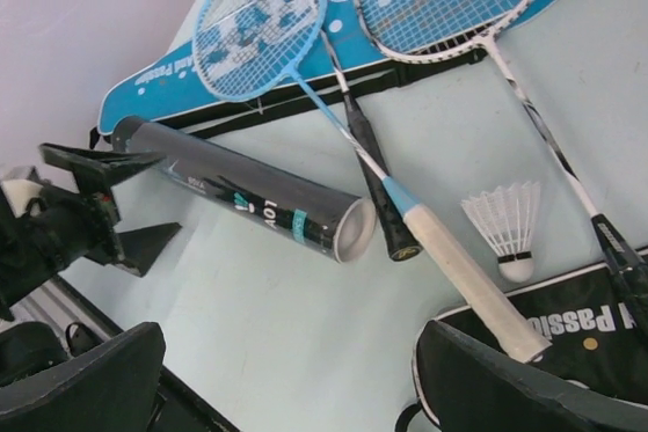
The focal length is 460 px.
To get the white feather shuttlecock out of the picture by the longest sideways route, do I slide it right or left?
left
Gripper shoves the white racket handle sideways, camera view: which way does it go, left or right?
right
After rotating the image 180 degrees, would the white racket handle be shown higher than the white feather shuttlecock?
yes
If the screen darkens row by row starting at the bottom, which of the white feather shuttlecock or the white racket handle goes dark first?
the white racket handle
